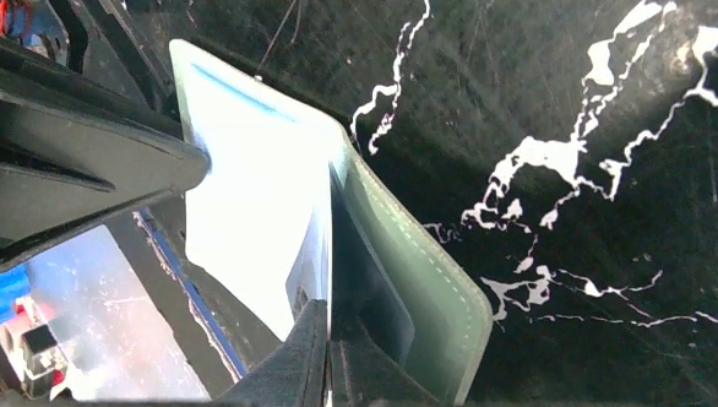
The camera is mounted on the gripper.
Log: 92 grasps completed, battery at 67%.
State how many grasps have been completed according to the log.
92 grasps

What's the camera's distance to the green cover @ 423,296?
about 14.4 centimeters

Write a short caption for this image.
A robot gripper's close-up view of an opened, stitched item on a marbled tabletop.

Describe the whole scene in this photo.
A pale green, wallet-like item with a stitched edge is held open on a black surface with white marbled veins, showing a bright white inside. Dark gripper parts reach in from the left and the bottom. A light grey panel and some small colourful items are partly visible at the lower left.

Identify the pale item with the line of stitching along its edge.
It looks like a pale green wallet or a similar folding cover.

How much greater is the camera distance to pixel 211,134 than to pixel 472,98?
about 7.3 centimeters

